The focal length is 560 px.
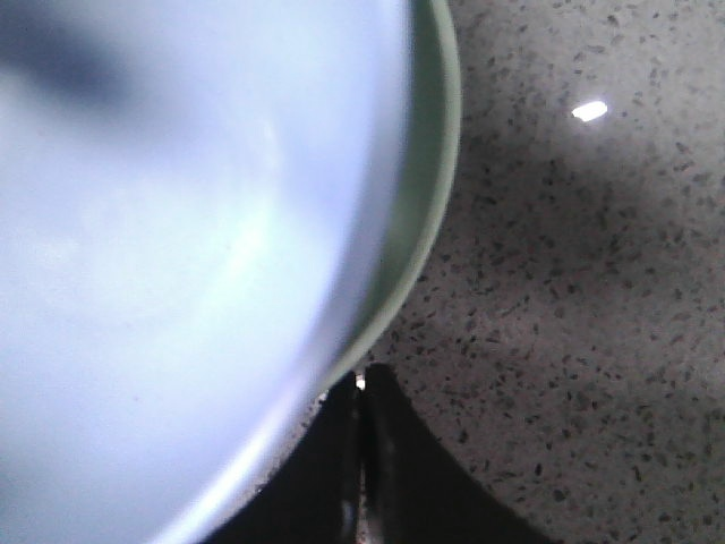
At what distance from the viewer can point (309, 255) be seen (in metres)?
0.133

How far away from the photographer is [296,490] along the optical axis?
72mm

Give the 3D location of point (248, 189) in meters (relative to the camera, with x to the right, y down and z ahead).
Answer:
(-0.029, -0.018, 0.147)

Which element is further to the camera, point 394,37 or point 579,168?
point 579,168

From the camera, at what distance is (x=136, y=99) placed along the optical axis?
0.498 ft

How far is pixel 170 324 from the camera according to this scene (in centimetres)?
13.9

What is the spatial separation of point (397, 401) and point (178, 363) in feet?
0.203

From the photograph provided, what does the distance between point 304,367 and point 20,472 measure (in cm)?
7.3

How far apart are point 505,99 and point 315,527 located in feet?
0.409

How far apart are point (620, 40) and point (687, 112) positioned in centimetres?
2.6

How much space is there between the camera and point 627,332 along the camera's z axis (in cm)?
14.2

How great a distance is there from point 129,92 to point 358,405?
108mm

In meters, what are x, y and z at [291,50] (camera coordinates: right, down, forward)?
(-0.017, -0.051, 0.138)

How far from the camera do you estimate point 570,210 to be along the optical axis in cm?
14.7

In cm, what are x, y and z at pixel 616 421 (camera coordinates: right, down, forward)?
(6.4, 4.0, 14.0)

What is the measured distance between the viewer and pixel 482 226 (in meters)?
0.151

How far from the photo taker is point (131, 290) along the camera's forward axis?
0.473ft

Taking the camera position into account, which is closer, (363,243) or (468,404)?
(363,243)

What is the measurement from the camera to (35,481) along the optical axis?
0.130m

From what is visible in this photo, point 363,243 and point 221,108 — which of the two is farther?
point 221,108

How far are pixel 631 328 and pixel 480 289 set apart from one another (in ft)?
0.125
